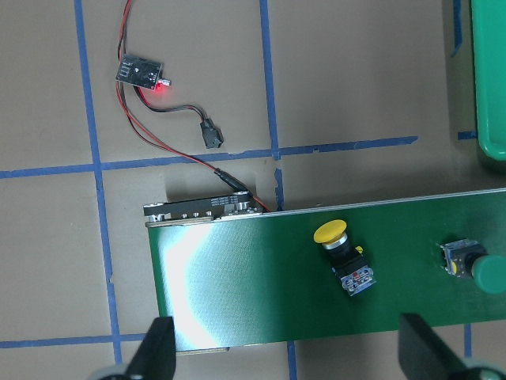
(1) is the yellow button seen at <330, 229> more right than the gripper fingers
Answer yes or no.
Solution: Yes
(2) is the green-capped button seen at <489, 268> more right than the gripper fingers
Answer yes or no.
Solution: Yes
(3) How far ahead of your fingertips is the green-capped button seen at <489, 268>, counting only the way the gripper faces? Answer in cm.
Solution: 20.8 centimeters
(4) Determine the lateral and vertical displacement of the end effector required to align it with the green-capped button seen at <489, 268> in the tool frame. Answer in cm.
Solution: 22.3 centimeters to the right; 4.4 centimeters down
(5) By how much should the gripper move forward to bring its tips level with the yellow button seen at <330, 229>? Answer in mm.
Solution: 254 millimeters
